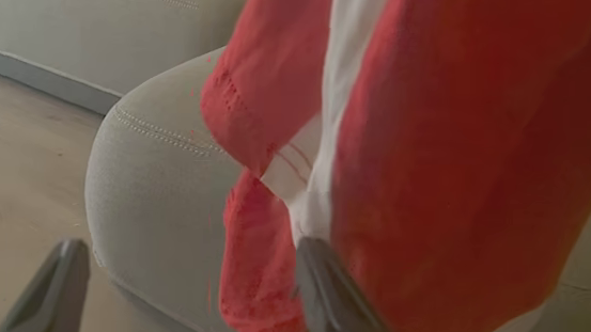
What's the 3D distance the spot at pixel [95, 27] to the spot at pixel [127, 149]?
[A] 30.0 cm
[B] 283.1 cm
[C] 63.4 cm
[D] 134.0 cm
[C]
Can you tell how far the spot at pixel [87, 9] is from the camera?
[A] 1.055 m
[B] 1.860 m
[A]
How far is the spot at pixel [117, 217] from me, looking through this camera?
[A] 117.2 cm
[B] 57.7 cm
[B]
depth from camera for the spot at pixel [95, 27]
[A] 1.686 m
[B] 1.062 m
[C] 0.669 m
[B]
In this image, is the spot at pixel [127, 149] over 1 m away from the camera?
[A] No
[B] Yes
[A]
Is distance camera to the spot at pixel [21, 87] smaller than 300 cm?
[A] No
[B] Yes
[B]
